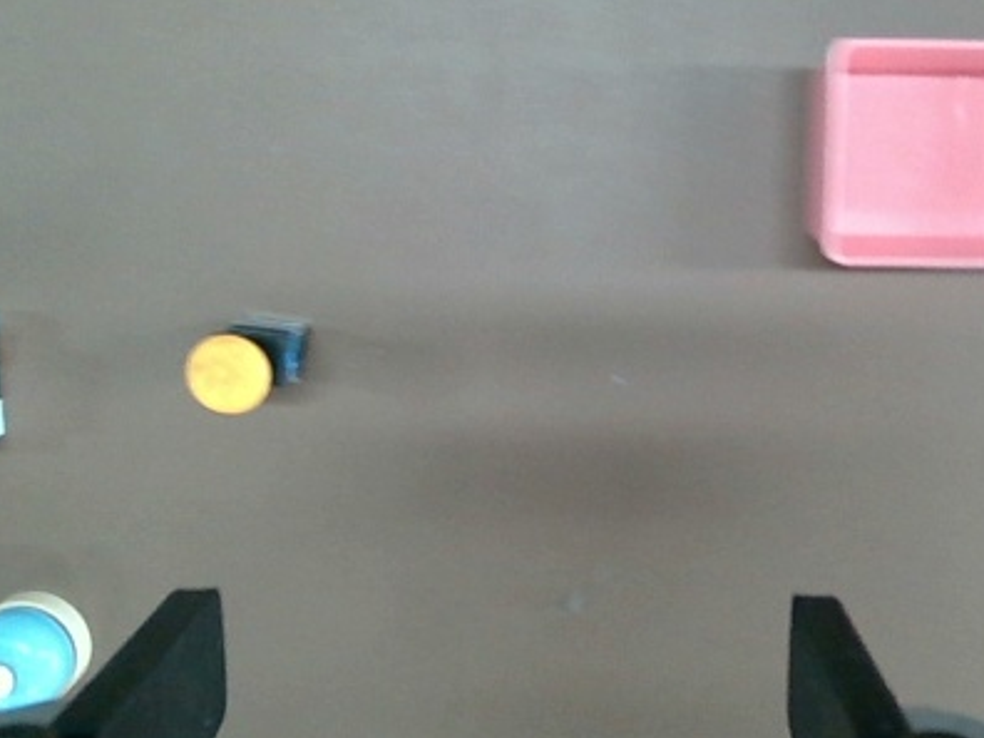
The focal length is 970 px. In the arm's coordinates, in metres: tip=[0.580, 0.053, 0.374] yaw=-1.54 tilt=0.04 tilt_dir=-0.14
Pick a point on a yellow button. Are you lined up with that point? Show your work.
Yellow button: pixel (229, 366)
Going straight down, the gripper lands at: (550, 324)
Error right in the picture ≈ -0.152 m
Error up in the picture ≈ -0.006 m
Picture right, in the arm's axes = (cos(yaw), sin(yaw)) = (cos(-1.54), sin(-1.54)) = (0.031, -1.000)
Picture up, in the arm's axes = (-sin(yaw), cos(yaw)) = (1.000, 0.031)
Move = error right · picture right + error up · picture up = -0.152 · (0.031, -1.000) + (-0.006) · (1.000, 0.031) = (-0.011, 0.152) m
Target = tip + move = (0.580, 0.053) + (-0.011, 0.152) = (0.569, 0.205) m
Length of the move = √((-0.011)² + 0.152²) = 0.152 m
Lined up (within 0.02 m)? 0.152 ≥ 0.02, so no
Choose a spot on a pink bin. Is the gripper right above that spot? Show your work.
Pink bin: pixel (962, 155)
Going straight down, the gripper lands at: (550, 324)
Error right in the picture ≈ 0.231 m
Error up in the picture ≈ 0.092 m
Picture right, in the arm's axes = (cos(yaw), sin(yaw)) = (cos(-1.54), sin(-1.54)) = (0.031, -1.000)
Picture up, in the arm's axes = (-sin(yaw), cos(yaw)) = (1.000, 0.031)
Move = error right · picture right + error up · picture up = 0.231 · (0.031, -1.000) + 0.092 · (1.000, 0.031) = (0.099, -0.228) m
Target = tip + move = (0.580, 0.053) + (0.099, -0.228) = (0.679, -0.175) m
Length of the move = √(0.099² + (-0.228)²) = 0.249 m
Lined up (within 0.02 m)? 0.249 ≥ 0.02, so no
